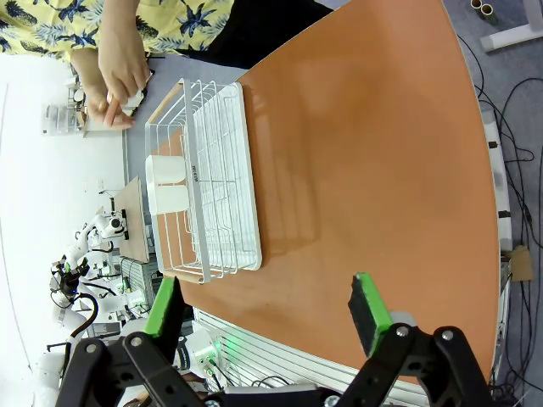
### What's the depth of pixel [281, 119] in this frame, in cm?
about 56.0 centimetres

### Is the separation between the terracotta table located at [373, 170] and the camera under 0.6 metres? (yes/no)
yes

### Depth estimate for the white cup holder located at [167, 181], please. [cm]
about 77.0 centimetres

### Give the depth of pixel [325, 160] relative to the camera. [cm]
about 48.6 centimetres

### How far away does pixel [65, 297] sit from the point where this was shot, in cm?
about 97.9 centimetres

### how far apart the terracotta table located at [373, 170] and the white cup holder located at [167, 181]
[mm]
about 546 millimetres

